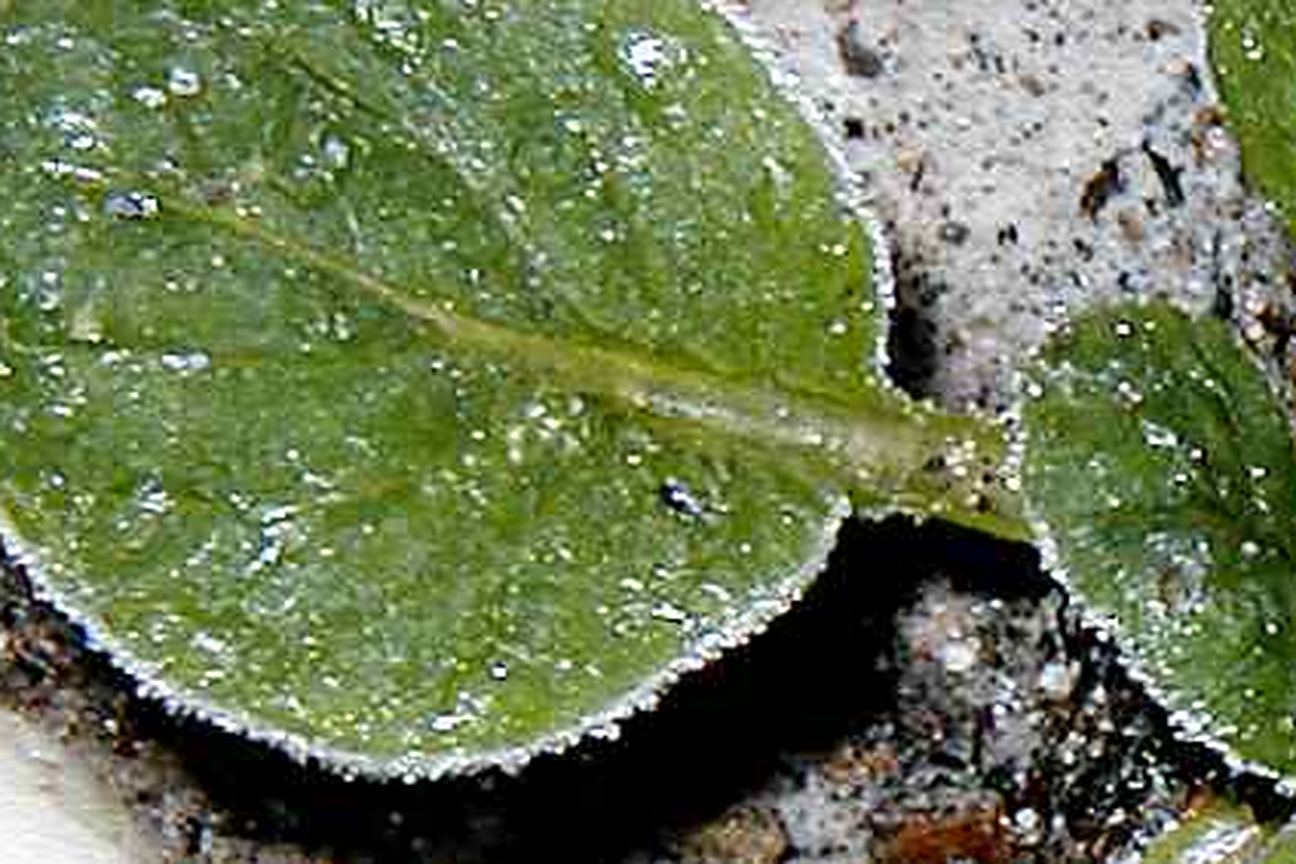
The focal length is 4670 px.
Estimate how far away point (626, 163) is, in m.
0.099
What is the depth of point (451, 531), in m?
0.097
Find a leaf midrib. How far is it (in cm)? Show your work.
Position in the image: (648, 378)
Edges: (163, 212), (917, 464)
Apparent size = sqrt((917 - 163)^2 + (464 - 212)^2) = 795 px
True size ≈ 1.7 cm
Distance = focal length * true size / apparent size = 4670 * 1.7 / 795 = 10.0 cm
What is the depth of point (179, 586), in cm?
9.5
